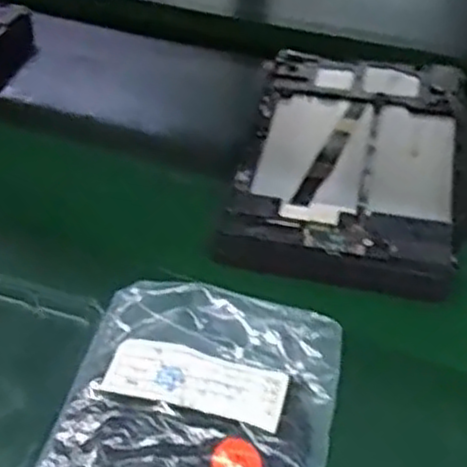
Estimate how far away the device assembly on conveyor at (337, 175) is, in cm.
53.8
